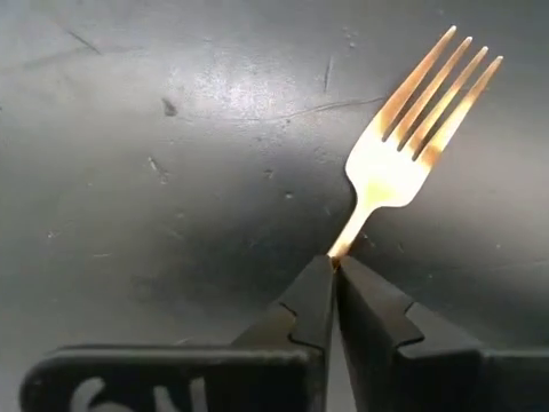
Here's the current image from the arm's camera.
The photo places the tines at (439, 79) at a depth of 11.7 cm.
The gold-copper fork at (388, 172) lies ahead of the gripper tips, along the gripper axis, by 2.0 cm.
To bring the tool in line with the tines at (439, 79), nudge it right.
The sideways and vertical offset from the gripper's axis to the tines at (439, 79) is 3.4 cm to the right and 5.2 cm up.
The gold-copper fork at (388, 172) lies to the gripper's right.
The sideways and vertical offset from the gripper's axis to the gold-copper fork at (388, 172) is 1.8 cm to the right and 2.4 cm up.
